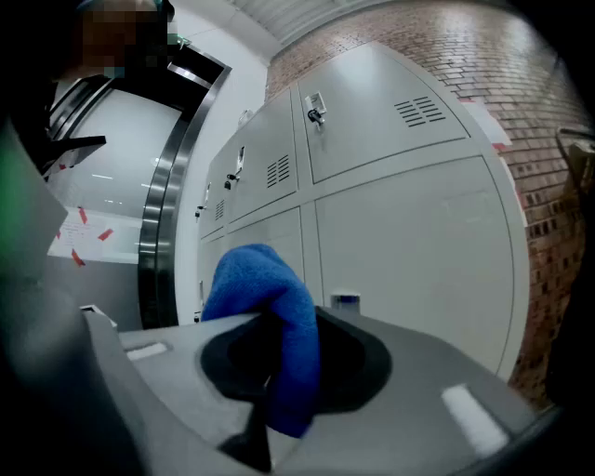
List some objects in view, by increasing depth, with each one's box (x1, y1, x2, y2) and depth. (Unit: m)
- grey metal locker: [225, 208, 304, 281], 0.264 m
- grey metal locker: [228, 90, 298, 221], 0.340 m
- grey metal locker: [197, 237, 223, 306], 0.469 m
- grey metal locker: [199, 137, 237, 238], 0.506 m

